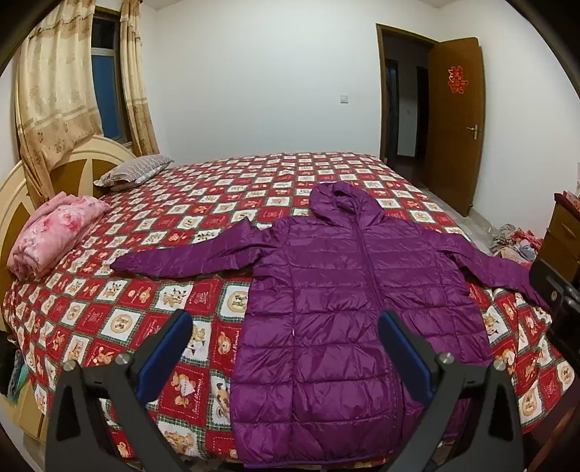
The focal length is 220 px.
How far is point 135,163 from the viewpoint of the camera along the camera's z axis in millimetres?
1158

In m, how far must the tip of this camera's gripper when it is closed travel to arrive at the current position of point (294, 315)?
0.206

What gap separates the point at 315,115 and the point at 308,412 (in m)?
2.169

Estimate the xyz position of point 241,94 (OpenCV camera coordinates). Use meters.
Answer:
(-0.403, -1.412, 1.665)

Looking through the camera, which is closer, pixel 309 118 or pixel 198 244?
pixel 198 244

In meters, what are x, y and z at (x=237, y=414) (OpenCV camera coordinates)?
(-0.057, 0.195, 0.213)

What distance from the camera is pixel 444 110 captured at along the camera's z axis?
1.567 meters

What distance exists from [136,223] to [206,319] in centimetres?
56.2

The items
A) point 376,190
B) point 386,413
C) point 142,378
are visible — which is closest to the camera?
point 142,378

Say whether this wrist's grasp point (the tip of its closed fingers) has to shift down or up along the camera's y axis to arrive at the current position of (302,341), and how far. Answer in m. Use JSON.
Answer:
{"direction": "down", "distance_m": 0.089}

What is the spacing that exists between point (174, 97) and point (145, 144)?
55.4cm

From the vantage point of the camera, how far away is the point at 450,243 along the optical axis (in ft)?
1.391

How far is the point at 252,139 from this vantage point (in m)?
1.919

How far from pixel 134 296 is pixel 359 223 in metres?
0.536

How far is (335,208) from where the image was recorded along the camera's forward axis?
0.580 m

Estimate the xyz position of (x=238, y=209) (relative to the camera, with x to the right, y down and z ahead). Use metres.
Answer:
(-0.145, -0.127, 0.672)

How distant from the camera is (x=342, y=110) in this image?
1.783 metres

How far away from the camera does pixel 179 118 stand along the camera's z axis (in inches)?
66.74

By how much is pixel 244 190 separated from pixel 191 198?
21.0 centimetres

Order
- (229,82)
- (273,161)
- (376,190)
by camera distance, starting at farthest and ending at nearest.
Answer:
(229,82)
(273,161)
(376,190)

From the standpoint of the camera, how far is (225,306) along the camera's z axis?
359mm

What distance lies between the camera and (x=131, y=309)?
34.7 cm

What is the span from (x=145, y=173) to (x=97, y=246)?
2.713 feet

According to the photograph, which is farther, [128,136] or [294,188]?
[128,136]

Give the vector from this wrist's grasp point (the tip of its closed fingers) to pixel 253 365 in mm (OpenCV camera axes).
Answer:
(-41, 114, 133)

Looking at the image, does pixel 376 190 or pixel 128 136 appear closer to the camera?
pixel 376 190

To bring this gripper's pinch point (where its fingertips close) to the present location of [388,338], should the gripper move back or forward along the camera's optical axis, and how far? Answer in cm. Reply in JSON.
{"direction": "back", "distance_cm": 2.9}
